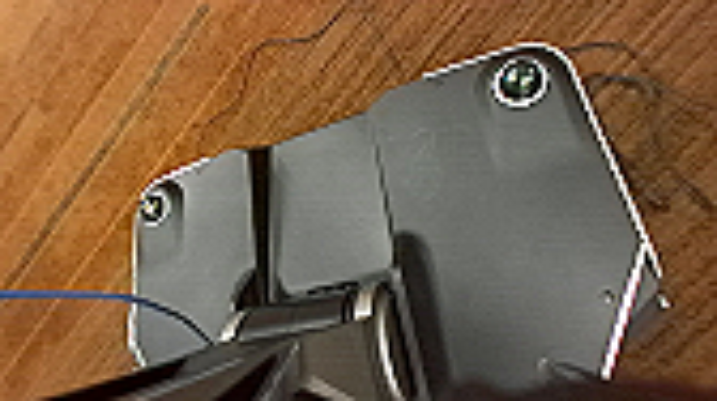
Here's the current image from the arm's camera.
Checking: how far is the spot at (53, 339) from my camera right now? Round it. roughly 1.02 metres
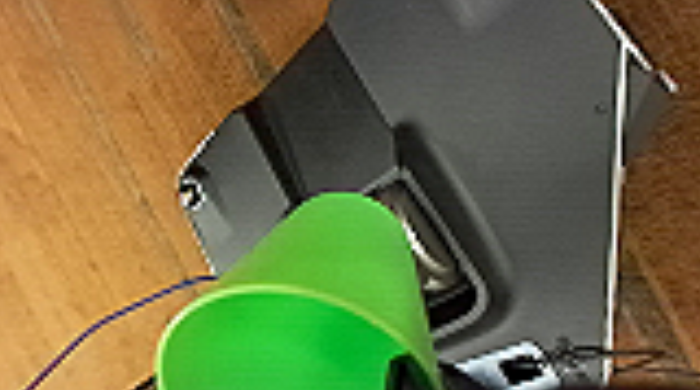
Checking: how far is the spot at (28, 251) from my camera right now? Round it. roughly 1.69 metres
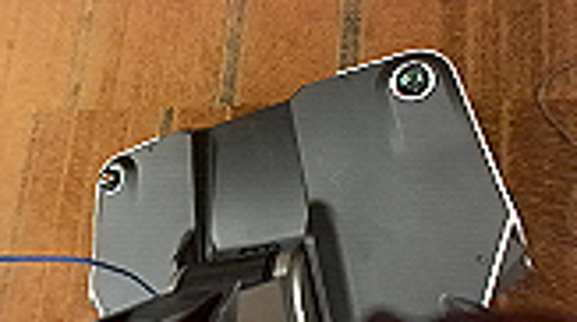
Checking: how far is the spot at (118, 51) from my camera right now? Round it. roughly 0.97 metres
